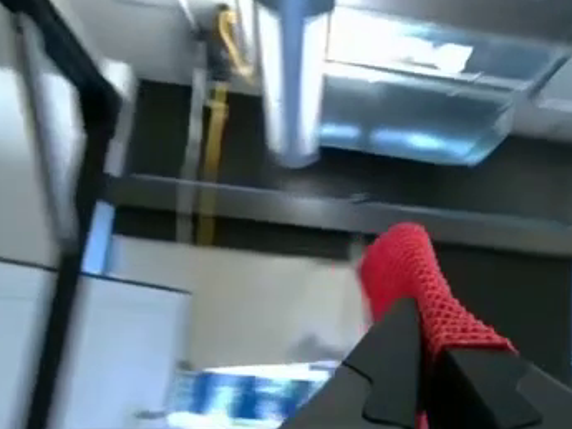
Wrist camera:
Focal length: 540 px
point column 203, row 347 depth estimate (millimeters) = 3672
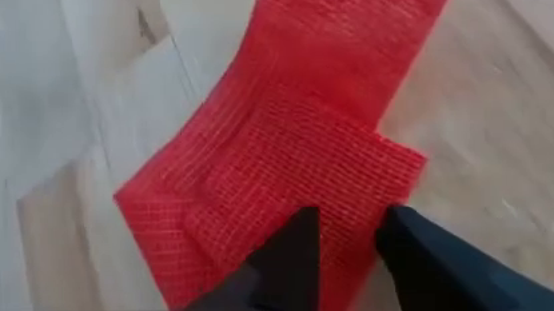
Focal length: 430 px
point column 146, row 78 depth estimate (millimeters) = 154
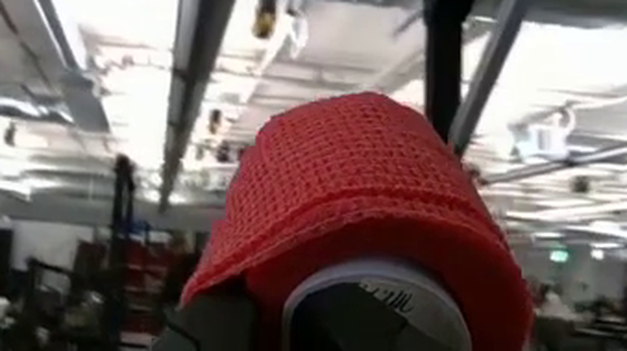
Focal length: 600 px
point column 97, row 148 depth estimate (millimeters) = 4963
